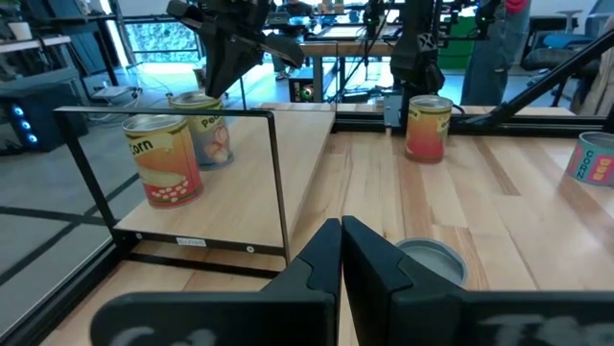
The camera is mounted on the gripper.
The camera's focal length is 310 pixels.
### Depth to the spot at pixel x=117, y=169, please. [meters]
2.301

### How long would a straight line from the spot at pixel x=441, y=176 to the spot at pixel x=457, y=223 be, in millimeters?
116

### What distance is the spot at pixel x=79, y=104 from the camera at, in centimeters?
289.3

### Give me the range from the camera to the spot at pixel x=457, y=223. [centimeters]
39.2

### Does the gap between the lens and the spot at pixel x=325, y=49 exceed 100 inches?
Nope

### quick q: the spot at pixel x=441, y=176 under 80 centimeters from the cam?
Yep

